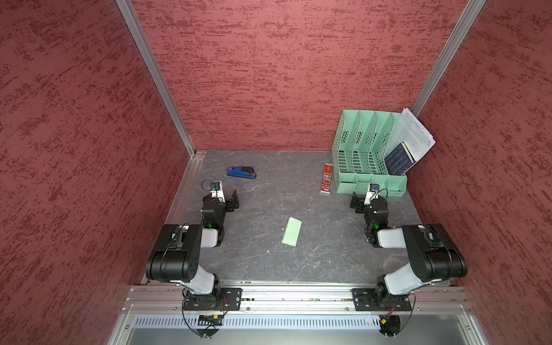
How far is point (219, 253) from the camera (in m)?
0.862
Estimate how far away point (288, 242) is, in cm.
89.3
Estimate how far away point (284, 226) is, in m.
0.936
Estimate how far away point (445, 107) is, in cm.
86.7
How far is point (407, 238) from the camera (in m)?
0.512
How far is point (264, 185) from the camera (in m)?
1.086
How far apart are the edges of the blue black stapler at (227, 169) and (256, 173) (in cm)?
15.5
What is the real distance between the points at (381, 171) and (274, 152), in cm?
59.5
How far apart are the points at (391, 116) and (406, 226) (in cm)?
69.6
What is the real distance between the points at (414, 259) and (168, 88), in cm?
113.2
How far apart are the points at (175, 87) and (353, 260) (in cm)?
108.8
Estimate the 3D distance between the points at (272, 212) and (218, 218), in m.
0.305
